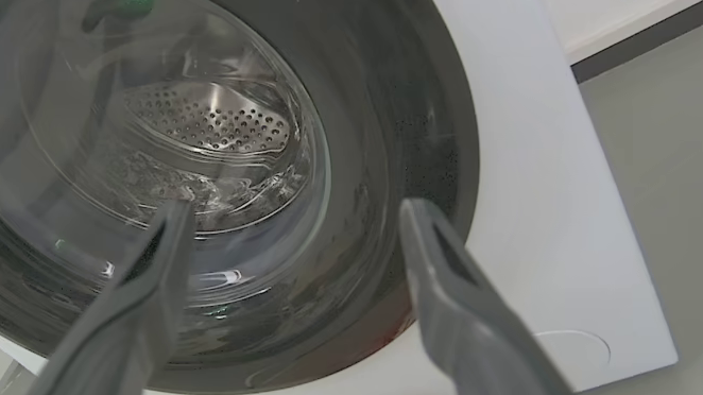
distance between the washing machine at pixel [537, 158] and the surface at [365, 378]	297mm
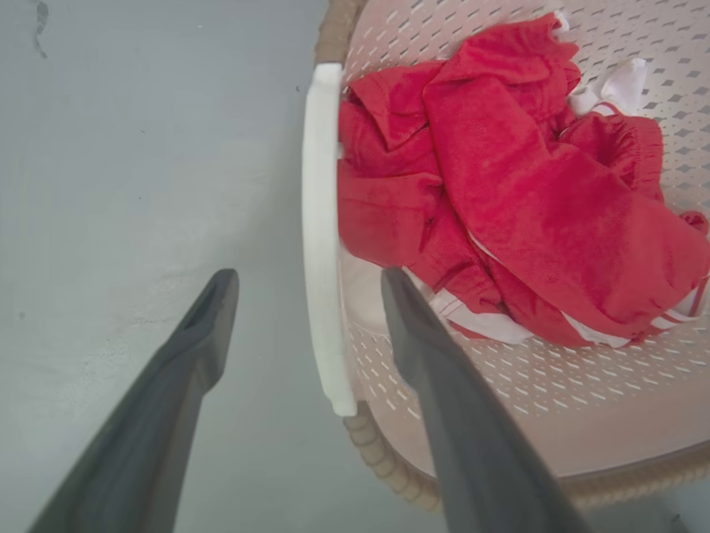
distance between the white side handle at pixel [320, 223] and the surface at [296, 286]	172mm
